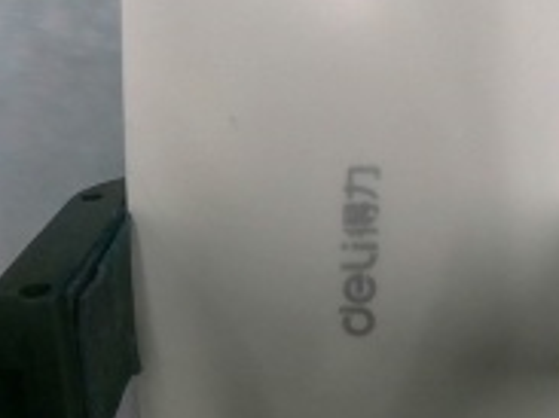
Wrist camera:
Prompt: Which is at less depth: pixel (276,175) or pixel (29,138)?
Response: Pixel (276,175).

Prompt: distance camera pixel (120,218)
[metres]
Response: 0.09 m.

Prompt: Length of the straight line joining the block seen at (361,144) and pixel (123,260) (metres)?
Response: 0.03 m.

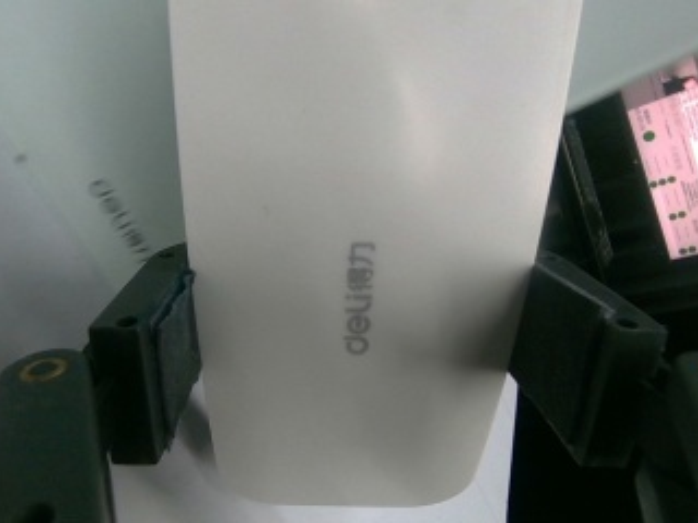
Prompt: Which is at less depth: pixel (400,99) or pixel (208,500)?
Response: Pixel (400,99).

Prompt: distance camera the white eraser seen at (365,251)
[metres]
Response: 0.08 m.

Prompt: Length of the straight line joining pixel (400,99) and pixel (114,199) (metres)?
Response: 0.07 m.

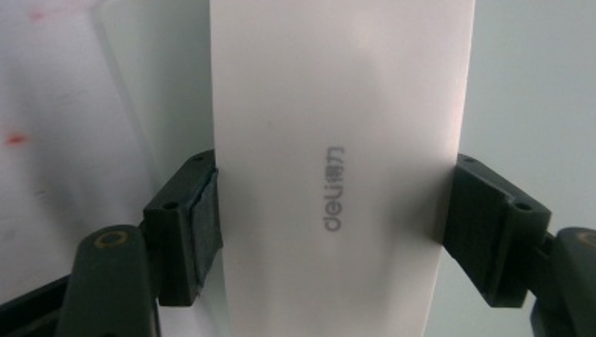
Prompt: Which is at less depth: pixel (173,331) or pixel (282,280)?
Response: Pixel (282,280).

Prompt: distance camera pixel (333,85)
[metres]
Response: 0.08 m.

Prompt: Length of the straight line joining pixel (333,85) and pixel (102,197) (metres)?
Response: 0.08 m.

